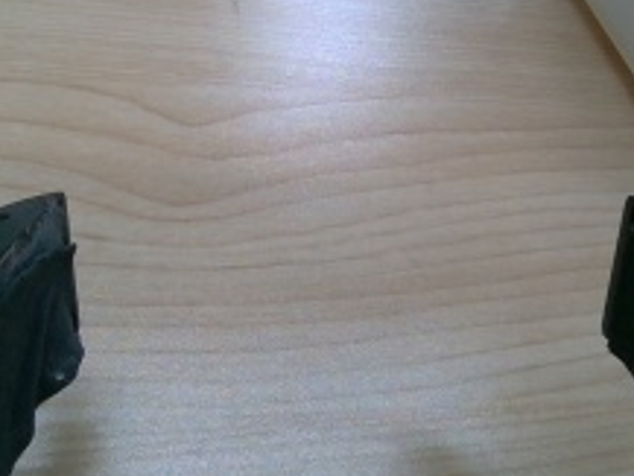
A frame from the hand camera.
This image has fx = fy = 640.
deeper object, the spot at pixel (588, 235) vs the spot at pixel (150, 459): The spot at pixel (588, 235).
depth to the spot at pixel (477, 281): 16.6 cm.
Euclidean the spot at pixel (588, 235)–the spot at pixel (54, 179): 14.7 cm.
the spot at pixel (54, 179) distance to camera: 15.5 cm.
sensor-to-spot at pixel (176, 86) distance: 18.4 cm.
